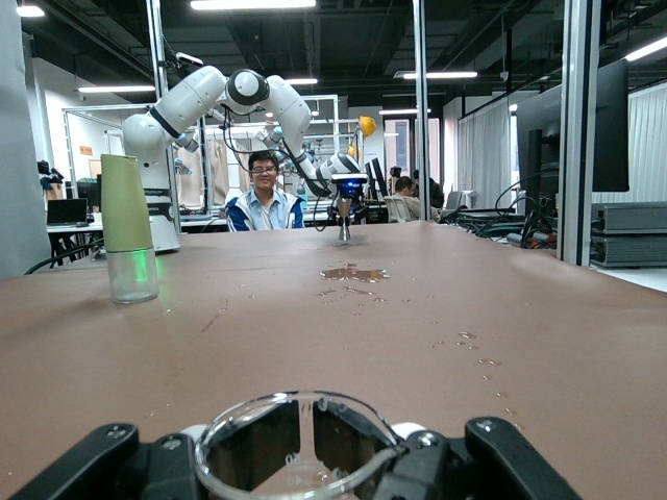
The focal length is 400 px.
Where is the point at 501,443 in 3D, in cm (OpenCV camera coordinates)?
(4.0, 4.6, 9.6)

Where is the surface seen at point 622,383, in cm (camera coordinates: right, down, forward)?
(22.8, 10.5, 31.7)

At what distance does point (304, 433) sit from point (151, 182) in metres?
1.094

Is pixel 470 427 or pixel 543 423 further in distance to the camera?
pixel 543 423

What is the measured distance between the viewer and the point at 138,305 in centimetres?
62.1

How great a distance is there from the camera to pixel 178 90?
112.8 centimetres

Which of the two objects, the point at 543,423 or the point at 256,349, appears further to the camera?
the point at 256,349

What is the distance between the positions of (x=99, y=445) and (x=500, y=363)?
0.345 metres

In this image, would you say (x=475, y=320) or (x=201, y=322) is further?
(x=201, y=322)

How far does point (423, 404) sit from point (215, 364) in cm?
20.6

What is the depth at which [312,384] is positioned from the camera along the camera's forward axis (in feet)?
1.125

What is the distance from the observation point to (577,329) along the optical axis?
436 millimetres

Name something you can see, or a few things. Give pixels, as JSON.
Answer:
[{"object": "clear glass", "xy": [296, 442]}]

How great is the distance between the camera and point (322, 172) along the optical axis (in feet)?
3.867

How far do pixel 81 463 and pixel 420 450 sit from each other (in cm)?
8.2

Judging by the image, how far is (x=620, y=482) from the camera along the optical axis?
21.5cm

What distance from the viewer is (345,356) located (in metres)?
0.400

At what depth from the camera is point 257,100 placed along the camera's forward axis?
1.160 m
